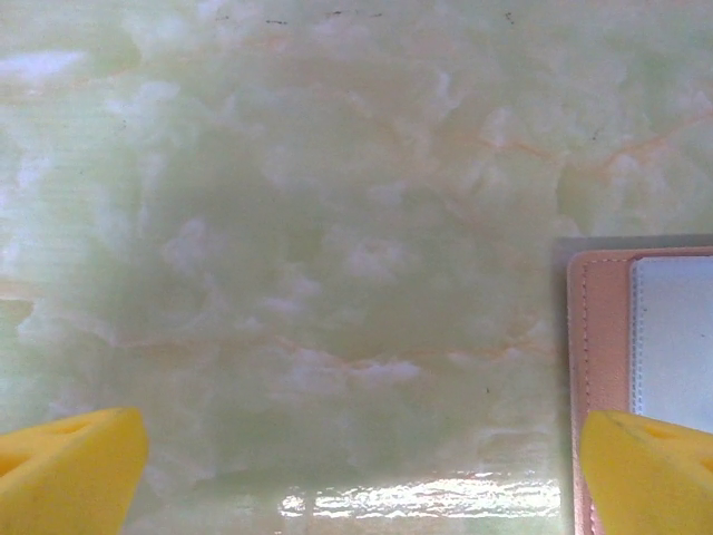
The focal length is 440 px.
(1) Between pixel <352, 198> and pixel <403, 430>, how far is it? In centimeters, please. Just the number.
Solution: 6.5
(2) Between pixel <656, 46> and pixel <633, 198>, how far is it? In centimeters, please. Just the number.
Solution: 4.8
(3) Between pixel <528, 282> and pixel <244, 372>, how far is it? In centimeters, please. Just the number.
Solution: 8.3
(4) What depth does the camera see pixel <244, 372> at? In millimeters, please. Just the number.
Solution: 116
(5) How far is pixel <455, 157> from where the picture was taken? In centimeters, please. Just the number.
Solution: 12.4
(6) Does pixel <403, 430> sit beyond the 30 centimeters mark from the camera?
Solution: Nope.
